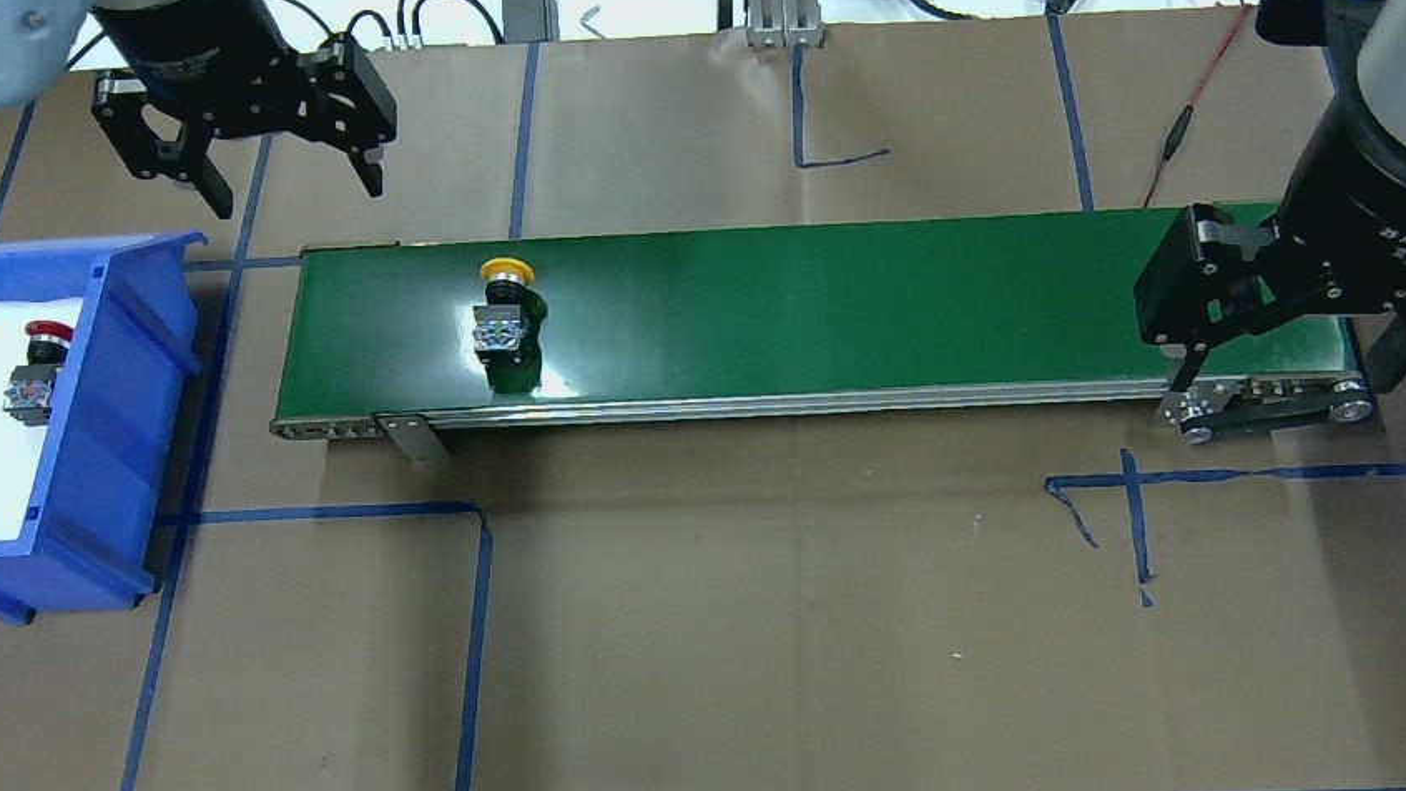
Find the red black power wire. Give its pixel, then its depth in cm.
(1177, 133), 100.3 cm
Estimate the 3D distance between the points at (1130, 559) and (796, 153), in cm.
46.1
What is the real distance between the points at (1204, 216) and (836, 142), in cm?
63.2
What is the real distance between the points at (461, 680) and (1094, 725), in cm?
44.9
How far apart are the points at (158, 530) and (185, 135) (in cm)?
37.4
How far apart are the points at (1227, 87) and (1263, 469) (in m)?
0.382
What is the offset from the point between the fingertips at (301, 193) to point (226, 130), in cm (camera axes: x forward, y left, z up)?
-6.6, 1.4, 1.7
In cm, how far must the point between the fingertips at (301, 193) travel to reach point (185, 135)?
8.1
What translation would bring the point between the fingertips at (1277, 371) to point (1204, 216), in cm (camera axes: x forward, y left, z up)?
-8.9, 6.6, 4.8
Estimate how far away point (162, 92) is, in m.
0.584
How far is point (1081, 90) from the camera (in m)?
1.034
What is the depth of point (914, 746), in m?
0.802
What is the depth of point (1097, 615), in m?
0.832
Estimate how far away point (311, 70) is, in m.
0.618
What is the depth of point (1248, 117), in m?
1.007
